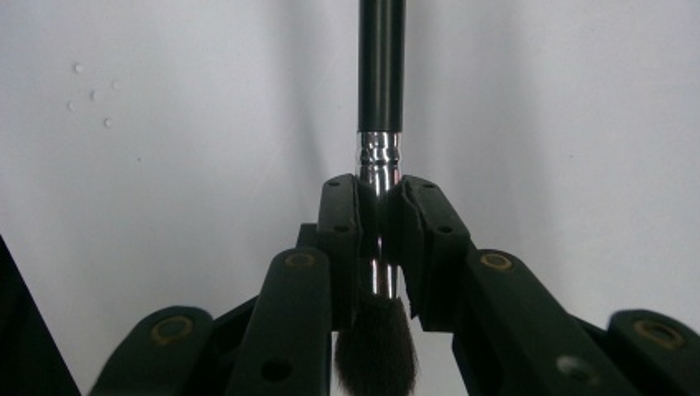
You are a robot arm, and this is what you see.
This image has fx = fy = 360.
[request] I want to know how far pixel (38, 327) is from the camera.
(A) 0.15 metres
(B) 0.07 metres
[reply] A
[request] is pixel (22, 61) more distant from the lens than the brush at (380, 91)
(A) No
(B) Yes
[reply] B
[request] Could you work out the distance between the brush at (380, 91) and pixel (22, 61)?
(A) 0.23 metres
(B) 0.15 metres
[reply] B
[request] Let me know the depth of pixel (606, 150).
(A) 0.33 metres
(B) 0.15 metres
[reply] B
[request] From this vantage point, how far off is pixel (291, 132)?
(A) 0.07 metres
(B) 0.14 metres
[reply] B
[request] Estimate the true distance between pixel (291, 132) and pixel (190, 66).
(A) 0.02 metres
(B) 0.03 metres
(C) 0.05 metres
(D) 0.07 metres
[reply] C
